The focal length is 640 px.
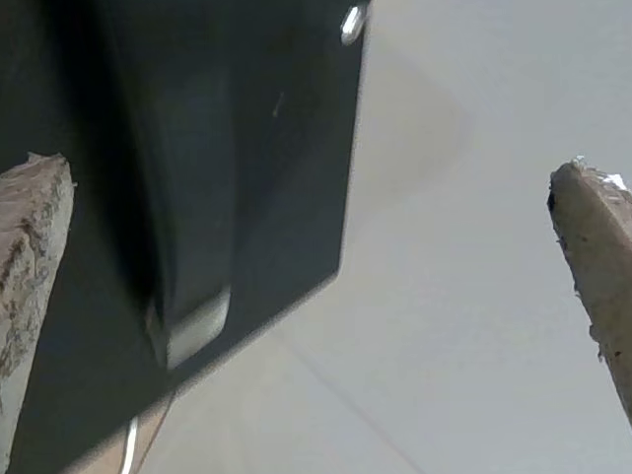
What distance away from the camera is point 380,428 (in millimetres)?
455

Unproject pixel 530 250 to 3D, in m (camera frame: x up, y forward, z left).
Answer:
(-0.008, 0.395, -0.128)

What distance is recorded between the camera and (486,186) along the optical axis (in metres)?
0.409

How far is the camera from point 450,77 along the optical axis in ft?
1.381

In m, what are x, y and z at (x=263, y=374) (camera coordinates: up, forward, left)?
(-0.112, 0.520, 0.044)

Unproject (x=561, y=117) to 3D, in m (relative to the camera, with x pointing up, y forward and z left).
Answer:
(0.070, 0.384, -0.143)

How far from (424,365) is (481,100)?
17.7 centimetres

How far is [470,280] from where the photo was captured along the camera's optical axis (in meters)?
0.416

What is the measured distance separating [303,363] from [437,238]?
14.8 centimetres

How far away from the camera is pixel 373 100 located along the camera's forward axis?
45.2 cm

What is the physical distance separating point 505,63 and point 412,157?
0.082 metres

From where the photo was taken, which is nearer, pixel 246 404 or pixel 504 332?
pixel 504 332

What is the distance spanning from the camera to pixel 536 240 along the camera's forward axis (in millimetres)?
393

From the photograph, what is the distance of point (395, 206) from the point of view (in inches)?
17.47

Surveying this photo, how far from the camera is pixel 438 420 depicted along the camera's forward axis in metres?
0.430

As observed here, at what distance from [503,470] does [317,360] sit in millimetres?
148

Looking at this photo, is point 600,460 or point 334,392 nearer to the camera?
point 600,460

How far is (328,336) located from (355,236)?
79 millimetres

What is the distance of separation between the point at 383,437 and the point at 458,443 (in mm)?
56

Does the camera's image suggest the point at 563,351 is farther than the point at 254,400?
No

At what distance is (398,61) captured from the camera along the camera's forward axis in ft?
1.444
